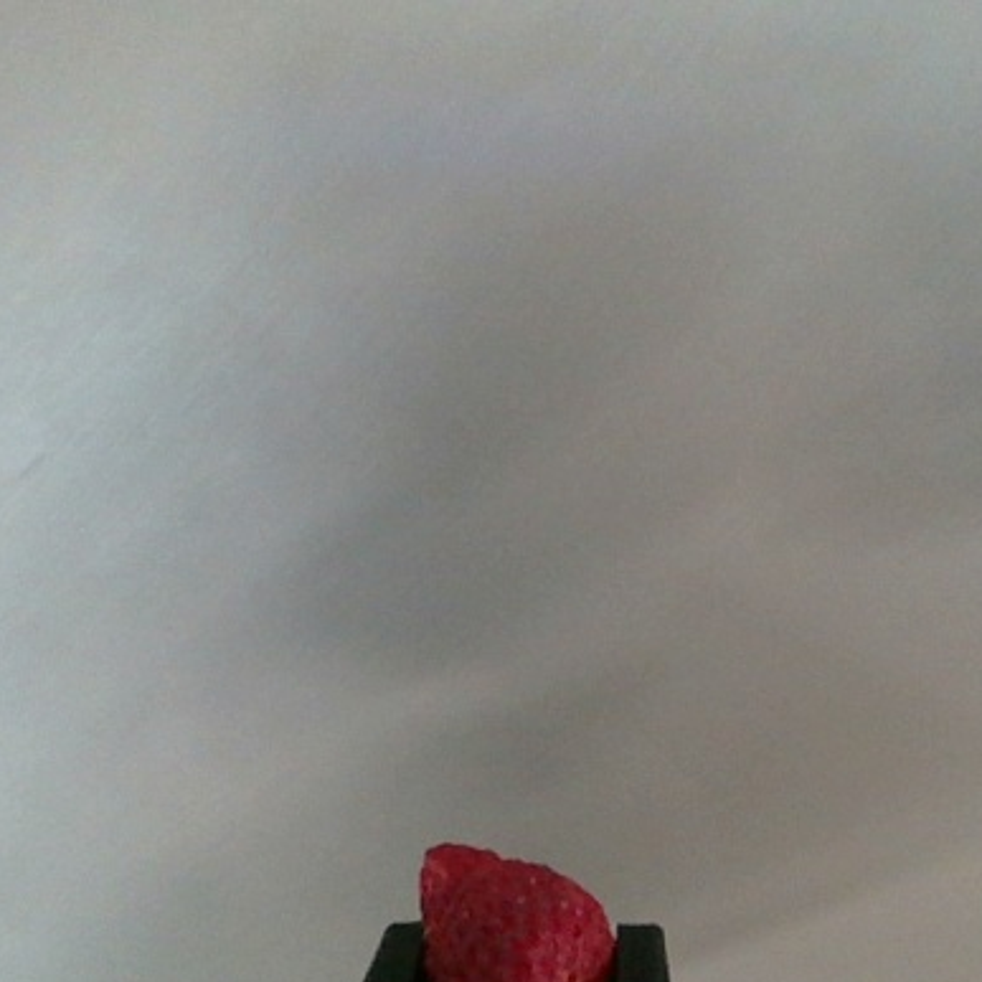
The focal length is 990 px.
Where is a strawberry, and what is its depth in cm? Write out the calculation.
Location: (518, 940)
Edge pixels: (427, 973), (610, 973)
Apparent size = 610 - 427 = 183 px
Actual size ~ 2.7 cm
Distance from the camera = focal length * actual size / apparent size = 990 * 2.7 / 183 = 14.6 cm
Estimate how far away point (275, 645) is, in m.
0.270
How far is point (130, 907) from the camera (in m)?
0.337
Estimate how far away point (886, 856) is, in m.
0.295
